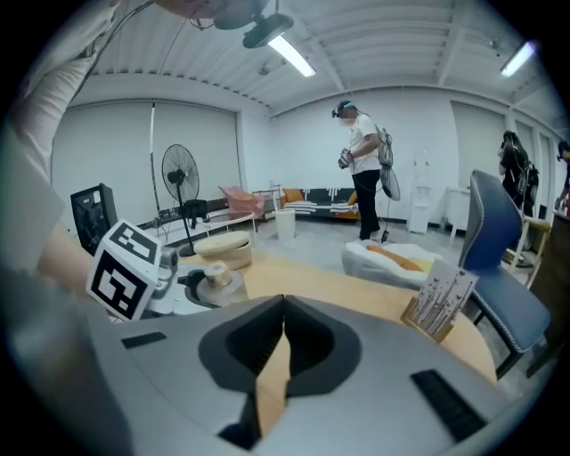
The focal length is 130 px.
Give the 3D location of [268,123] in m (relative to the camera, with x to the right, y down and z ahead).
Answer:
(-0.471, -2.783, 3.003)

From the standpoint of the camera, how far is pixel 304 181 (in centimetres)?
321.3

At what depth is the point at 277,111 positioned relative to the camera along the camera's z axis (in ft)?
9.355

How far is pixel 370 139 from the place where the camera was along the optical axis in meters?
1.012

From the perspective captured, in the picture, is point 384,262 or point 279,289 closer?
point 279,289

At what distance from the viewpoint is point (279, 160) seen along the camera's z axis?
3399 mm

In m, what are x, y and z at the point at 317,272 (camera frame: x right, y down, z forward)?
(0.105, 0.151, 0.436)

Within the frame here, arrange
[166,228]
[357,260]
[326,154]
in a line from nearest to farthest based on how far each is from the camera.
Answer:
[357,260]
[166,228]
[326,154]

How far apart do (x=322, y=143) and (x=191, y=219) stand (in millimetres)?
3087

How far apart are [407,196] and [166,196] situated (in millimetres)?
4421

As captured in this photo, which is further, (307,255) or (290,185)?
(290,185)

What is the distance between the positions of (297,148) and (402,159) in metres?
2.312

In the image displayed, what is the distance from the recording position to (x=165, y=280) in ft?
0.389

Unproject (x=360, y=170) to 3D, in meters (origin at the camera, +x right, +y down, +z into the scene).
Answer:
(0.754, -0.592, 1.208)

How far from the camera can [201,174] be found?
89.10 inches

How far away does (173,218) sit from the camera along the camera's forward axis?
197.3 centimetres

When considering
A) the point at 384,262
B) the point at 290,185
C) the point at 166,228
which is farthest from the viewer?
the point at 290,185

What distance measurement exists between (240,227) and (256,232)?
548mm

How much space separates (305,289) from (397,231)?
2.402m

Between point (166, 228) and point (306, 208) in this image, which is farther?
point (306, 208)

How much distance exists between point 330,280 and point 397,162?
9.634 feet

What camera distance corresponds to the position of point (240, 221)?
1.339 m

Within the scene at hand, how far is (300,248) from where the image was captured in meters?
1.633
